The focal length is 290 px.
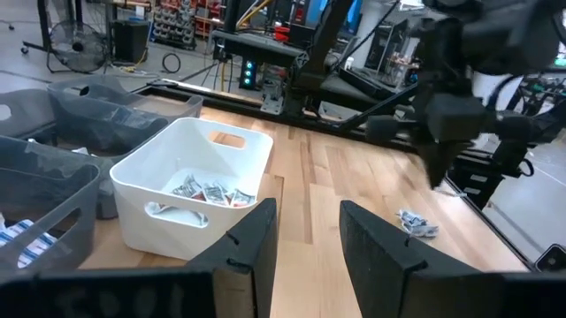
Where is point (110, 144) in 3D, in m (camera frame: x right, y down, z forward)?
(-0.287, -0.028, 0.467)

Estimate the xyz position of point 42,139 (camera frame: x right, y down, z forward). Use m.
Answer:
(-0.385, -0.036, 0.447)

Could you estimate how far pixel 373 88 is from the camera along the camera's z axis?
1041 mm

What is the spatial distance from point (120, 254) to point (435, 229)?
0.472m

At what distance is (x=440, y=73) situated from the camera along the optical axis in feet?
1.072

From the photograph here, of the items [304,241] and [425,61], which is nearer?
[425,61]

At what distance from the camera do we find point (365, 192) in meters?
0.553

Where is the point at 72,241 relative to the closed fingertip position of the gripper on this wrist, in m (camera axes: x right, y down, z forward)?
(-0.212, 0.057, 0.159)

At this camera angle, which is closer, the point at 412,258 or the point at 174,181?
the point at 412,258

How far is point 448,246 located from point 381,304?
1.527ft

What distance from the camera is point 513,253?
482mm

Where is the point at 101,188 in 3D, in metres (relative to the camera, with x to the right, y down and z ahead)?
(-0.206, 0.030, 0.317)

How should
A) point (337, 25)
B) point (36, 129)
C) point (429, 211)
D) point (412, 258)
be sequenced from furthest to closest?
1. point (337, 25)
2. point (429, 211)
3. point (36, 129)
4. point (412, 258)

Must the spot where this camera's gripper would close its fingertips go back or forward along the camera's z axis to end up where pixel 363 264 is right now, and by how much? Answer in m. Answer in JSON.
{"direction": "back", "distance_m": 0.027}

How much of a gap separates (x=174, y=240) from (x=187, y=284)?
29.9 cm

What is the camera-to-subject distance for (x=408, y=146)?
2.565 feet

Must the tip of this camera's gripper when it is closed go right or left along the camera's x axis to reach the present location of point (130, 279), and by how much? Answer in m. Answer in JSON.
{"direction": "left", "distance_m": 0.029}

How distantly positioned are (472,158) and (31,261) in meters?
0.927

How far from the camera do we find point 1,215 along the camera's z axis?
1.004 ft

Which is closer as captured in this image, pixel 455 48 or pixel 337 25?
pixel 455 48

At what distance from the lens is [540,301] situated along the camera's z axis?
0.037 m

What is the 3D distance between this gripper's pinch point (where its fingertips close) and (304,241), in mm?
303

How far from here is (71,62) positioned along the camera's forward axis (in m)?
3.089

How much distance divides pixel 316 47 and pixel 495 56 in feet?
1.374

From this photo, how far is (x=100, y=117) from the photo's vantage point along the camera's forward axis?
1.514 ft

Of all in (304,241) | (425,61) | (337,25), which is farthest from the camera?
(337,25)

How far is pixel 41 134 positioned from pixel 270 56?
842 millimetres
